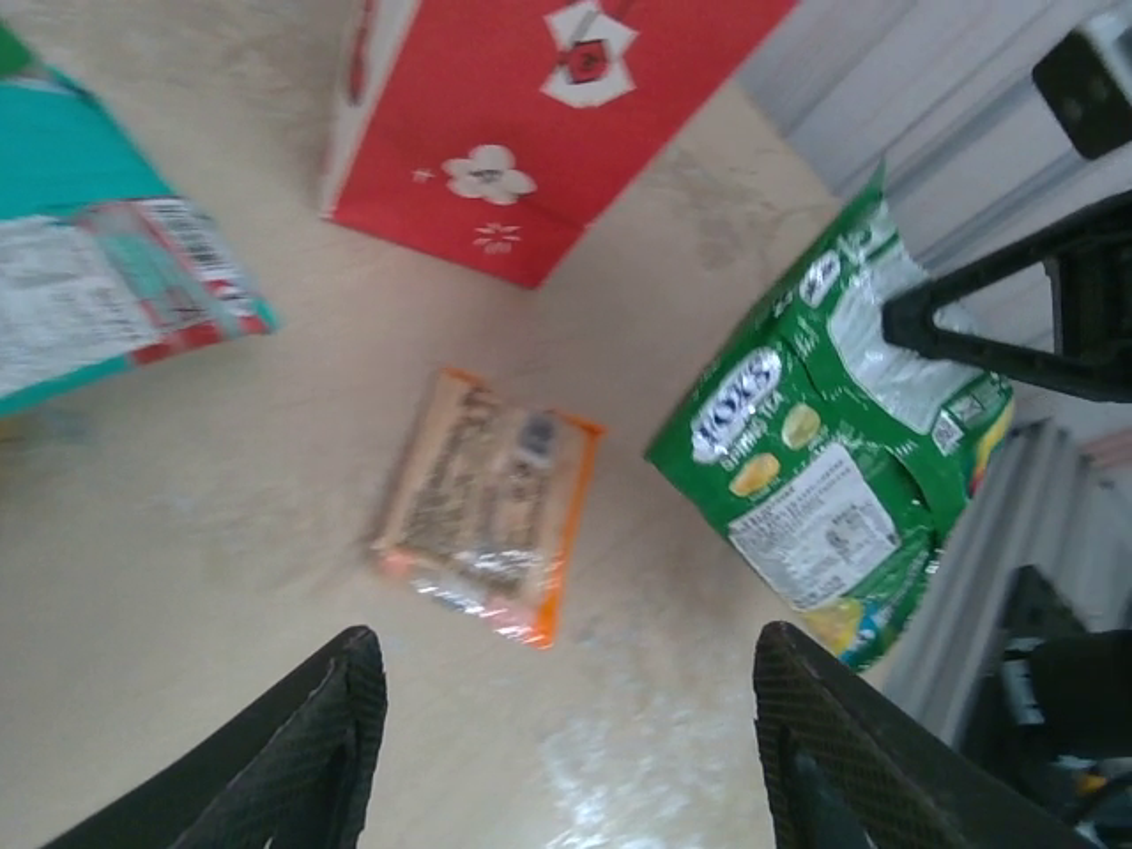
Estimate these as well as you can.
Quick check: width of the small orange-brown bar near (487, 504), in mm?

78 mm

